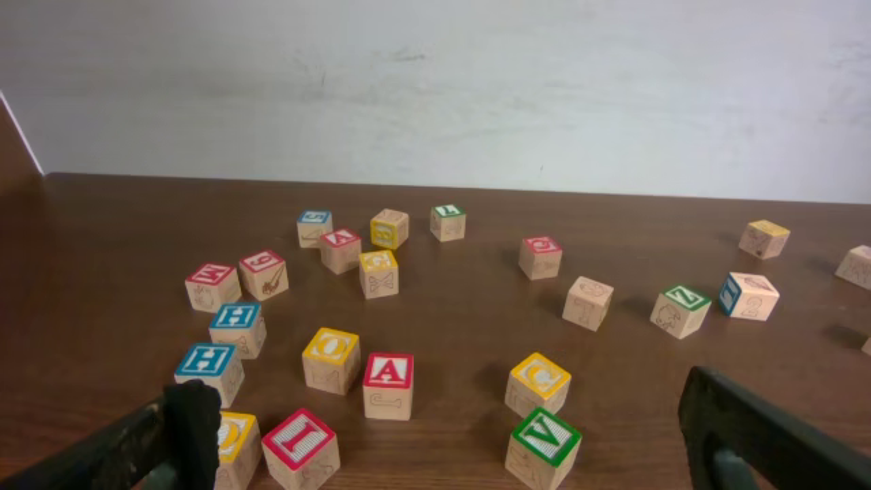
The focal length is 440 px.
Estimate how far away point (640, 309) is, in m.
0.404
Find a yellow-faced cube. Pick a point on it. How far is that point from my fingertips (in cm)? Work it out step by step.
Where the fingertips would meet: pixel (431, 402), depth ≈ 9.5 cm
Yellow-faced cube: pixel (539, 380), depth ≈ 28.6 cm
Ahead = object depth - fingertip depth = 28.6 - 9.5 = 19.1 cm
Right of the fingertips ≈ 6.8 cm
Down from the fingertips ≈ 5.3 cm
Distance = √(ahead² + right² + down²) = √(19.1² + 6.8² + 5.3²) = 21.0 cm
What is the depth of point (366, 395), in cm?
28.0
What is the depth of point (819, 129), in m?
0.581
